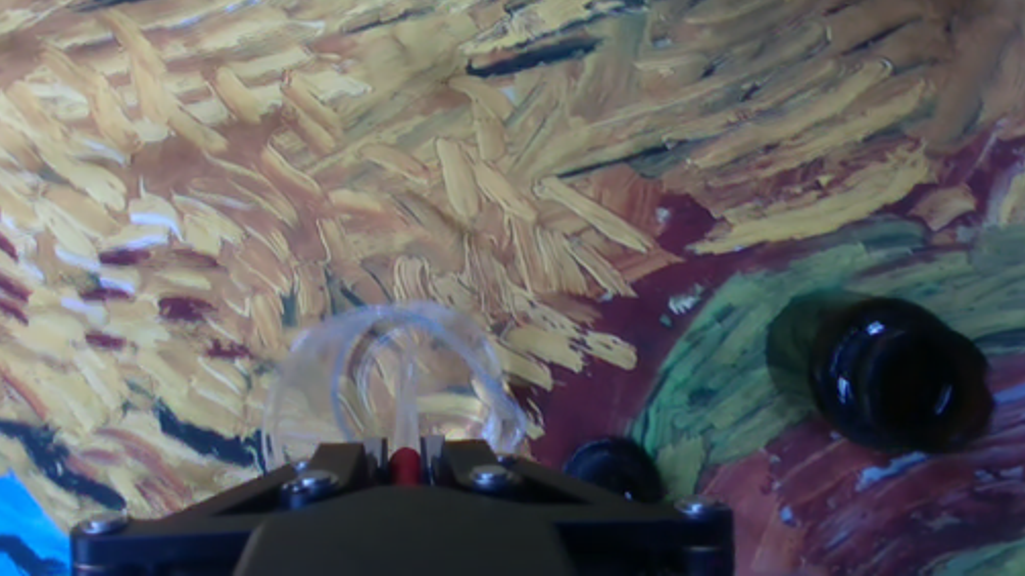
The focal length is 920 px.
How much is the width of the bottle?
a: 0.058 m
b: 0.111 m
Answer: a
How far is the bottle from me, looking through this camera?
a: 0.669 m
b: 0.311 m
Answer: b
